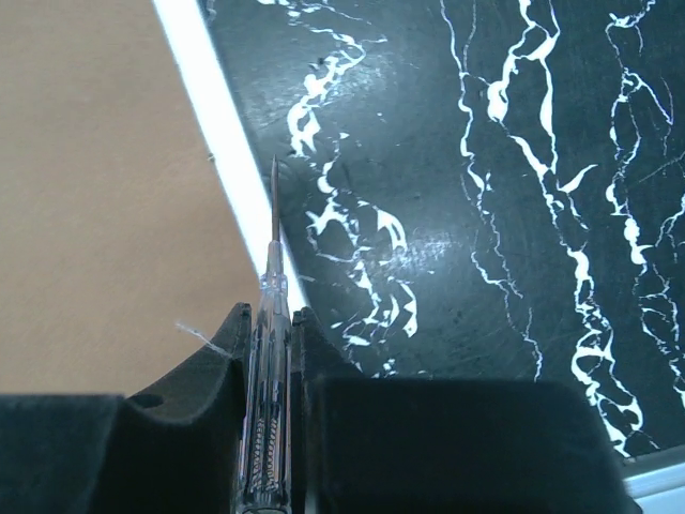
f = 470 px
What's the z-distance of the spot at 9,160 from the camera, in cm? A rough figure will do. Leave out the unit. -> 22
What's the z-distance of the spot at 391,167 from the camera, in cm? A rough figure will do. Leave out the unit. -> 26
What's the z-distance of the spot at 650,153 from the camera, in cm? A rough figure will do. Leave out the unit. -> 28
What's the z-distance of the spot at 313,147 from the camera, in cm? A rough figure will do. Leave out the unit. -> 25
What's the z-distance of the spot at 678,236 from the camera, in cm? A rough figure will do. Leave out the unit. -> 29
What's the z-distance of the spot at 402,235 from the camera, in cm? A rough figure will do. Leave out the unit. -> 27
